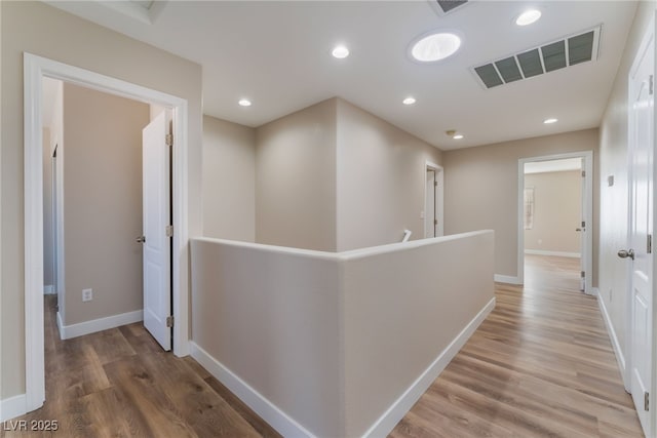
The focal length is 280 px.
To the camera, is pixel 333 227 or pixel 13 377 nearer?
pixel 13 377

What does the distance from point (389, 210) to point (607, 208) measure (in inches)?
92.6

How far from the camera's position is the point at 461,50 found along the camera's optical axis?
7.24 feet

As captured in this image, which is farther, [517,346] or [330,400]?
[517,346]

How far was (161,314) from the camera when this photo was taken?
2424mm

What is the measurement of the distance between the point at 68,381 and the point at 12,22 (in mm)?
2302

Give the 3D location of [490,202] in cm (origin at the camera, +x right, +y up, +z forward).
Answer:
(298, 30, 513)

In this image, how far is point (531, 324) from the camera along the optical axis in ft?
9.85

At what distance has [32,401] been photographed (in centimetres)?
165

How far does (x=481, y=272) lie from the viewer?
3.02 m

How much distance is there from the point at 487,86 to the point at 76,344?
15.2ft

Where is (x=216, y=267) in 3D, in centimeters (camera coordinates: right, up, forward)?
(-81, -35, 200)

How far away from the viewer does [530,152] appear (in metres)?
4.71

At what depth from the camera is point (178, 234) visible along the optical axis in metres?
2.28

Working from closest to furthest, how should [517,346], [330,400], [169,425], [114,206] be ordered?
1. [330,400]
2. [169,425]
3. [517,346]
4. [114,206]

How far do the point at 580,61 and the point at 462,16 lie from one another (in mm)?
1357

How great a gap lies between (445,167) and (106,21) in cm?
545

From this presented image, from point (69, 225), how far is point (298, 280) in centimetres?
272

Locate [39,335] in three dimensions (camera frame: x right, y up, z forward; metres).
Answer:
(-1.74, -0.70, 1.68)

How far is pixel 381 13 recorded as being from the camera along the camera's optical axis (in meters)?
1.81

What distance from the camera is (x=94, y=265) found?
9.29 ft

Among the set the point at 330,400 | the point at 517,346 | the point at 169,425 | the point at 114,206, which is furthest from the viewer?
the point at 114,206

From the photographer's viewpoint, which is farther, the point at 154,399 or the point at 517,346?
the point at 517,346
